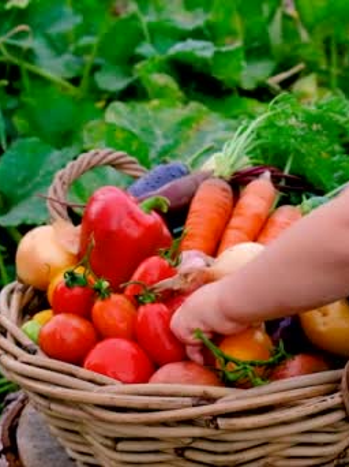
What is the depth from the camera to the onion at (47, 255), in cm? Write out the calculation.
Edge pixels: (46, 224), (46, 289)
Real size across the view ≈ 9.2 cm
Size in the image = 289 - 224 = 65 px
Focal length ≈ 1090 px
Depth = focal length · real size / size in the image = 1090 · 9.2 / 65 = 154.3 cm
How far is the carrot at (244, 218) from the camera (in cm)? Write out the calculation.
Edge pixels: (268, 171), (218, 254)
Real size across the view ≈ 14.6 cm
Size in the image = √((268 - 218)² + (254 - 171)²) = 97 px
Depth = focal length · real size / size in the image = 1090 · 14.6 / 97 = 164.1 cm
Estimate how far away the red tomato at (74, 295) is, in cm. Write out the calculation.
Edge pixels: (78, 266), (79, 315)
Real size across the view ≈ 6.5 cm
Size in the image = √((79 - 78)² + (315 - 266)²) = 49 px
Depth = focal length · real size / size in the image = 1090 · 6.5 / 49 = 144.6 cm
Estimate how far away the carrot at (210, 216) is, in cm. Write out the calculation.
Edge pixels: (220, 178), (199, 252)
Real size across the view ≈ 11.6 cm
Size in the image = √((220 - 199)² + (252 - 178)²) = 77 px
Depth = focal length · real size / size in the image = 1090 · 11.6 / 77 = 164.2 cm
